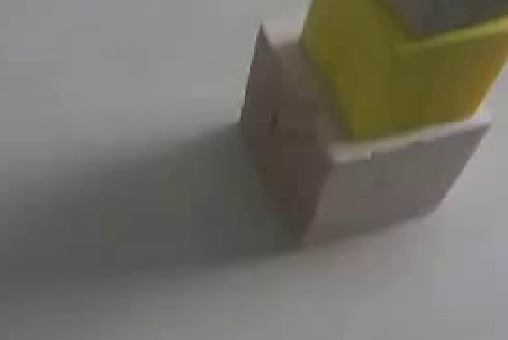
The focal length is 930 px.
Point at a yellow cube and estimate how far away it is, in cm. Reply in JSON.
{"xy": [395, 82], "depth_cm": 36.0}
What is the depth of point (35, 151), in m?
0.45
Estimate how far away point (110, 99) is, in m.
0.47
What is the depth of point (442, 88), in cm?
37.6
